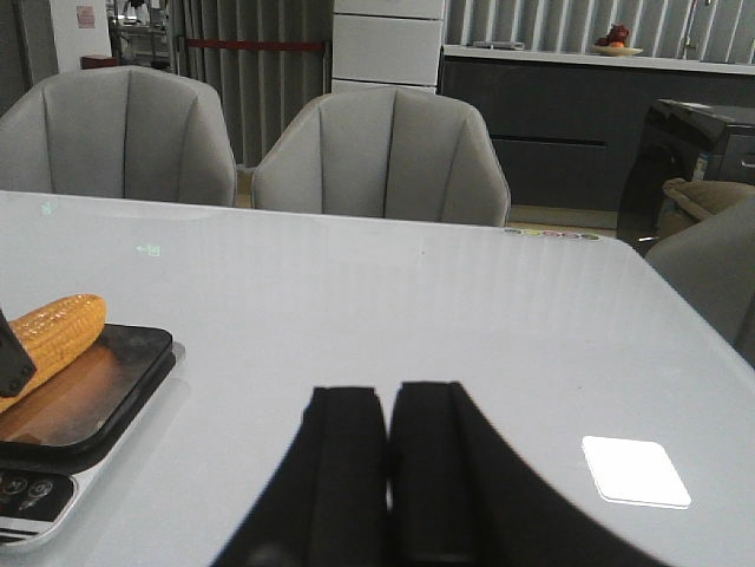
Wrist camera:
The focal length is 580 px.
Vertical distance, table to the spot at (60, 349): 2.2 inches
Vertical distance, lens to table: 10.4 inches
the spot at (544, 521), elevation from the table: 8.2 inches
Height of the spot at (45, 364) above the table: 2.1 inches
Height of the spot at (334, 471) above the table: 8.0 inches
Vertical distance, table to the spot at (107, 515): 0.0 inches
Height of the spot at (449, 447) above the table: 8.0 inches
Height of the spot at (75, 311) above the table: 2.8 inches
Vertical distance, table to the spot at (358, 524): 8.1 inches
